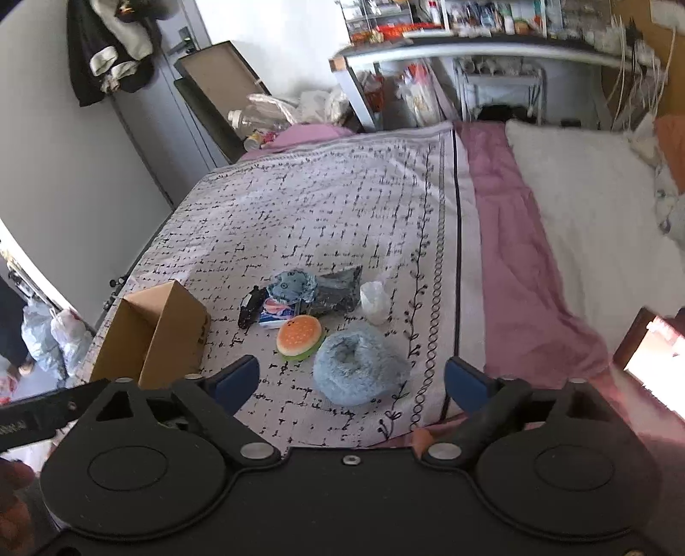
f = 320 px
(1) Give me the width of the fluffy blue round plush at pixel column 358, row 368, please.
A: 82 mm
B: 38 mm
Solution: A
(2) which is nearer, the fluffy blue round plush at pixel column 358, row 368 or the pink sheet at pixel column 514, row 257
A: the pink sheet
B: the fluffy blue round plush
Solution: B
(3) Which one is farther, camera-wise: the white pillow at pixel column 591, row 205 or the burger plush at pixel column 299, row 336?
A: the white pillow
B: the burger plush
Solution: A
